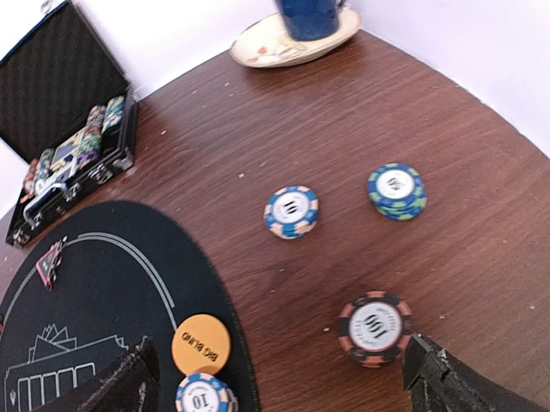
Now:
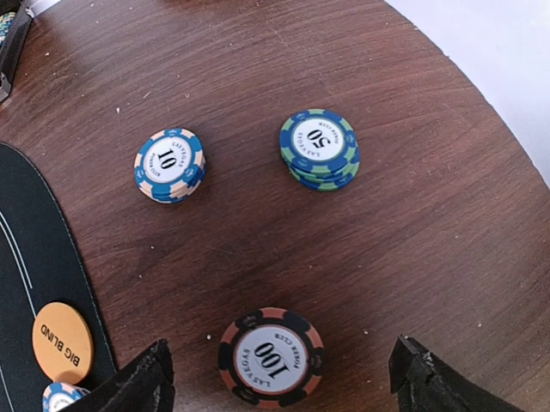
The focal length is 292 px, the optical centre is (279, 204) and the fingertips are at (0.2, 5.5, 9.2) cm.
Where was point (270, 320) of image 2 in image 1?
[374, 299]
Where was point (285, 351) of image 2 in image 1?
[385, 319]
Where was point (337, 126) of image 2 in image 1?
[407, 173]
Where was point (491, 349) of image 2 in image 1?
[546, 327]
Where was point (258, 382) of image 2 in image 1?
[367, 343]
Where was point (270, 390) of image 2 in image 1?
[375, 348]
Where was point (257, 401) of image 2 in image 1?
[367, 357]
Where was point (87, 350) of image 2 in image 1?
[225, 348]
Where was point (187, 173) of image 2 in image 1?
[308, 215]
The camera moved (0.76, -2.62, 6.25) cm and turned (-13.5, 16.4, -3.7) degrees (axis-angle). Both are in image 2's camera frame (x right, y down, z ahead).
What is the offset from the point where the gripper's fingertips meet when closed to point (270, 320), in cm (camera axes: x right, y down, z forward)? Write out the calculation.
Same point in image 1: (374, 299)
Lens distortion: small
With the camera's turn undone = (374, 299) rotated by (13.5, -16.4, 3.7) degrees = (281, 227)
Shift in y = 227 - 320 = -93 px
Pixels from centre = 227 - 204 = 23 px
Depth = (focal length * move down - pixels from centre * move ahead) / shift = (292 * (-2.62) - 23 * 6.25) / (-93) = (-765.04 - 143.75) / (-93) = -908.79 / (-93) = 9.8 cm
Right of the camera ≈ -0.3 cm
Down from the camera ≈ 4.1 cm
From the fingertips = (right, down, depth) - fingertips = (-0.3, 4.1, 9.8) - (0.2, 5.5, 9.2) = (-0.5, -1.4, 0.6) cm
If I closed now, would that point be between the fingertips? maybe
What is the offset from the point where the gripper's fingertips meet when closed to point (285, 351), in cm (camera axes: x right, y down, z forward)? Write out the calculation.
Same point in image 1: (385, 319)
Lens distortion: large, but it has little effect on this depth
With the camera's turn undone = (385, 319) rotated by (13.5, -16.4, 3.7) degrees = (289, 244)
Shift in y = 244 - 351 = -107 px
Pixels from centre = 244 - 204 = 40 px
Depth = (focal length * move down - pixels from centre * move ahead) / shift = (292 * (-2.62) - 40 * 6.25) / (-107) = (-765.04 - 250) / (-107) = -1015.04 / (-107) = 9.5 cm
Right of the camera ≈ 0.2 cm
Down from the camera ≈ 5.3 cm
From the fingertips = (right, down, depth) - fingertips = (0.2, 5.3, 9.5) - (0.2, 5.5, 9.2) = (0.0, -0.2, 0.3) cm
If I closed now, would that point be between the fingertips? yes
